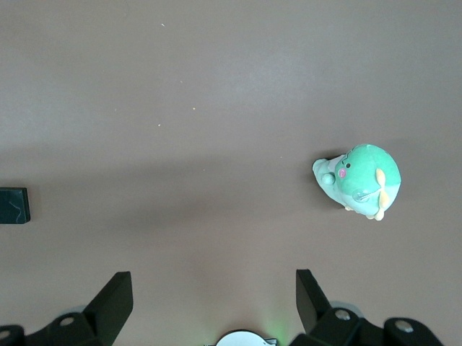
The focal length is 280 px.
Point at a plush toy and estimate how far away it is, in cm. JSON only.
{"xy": [362, 179], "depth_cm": 45.6}
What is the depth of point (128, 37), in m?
0.565
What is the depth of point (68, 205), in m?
0.642
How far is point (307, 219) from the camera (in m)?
0.651
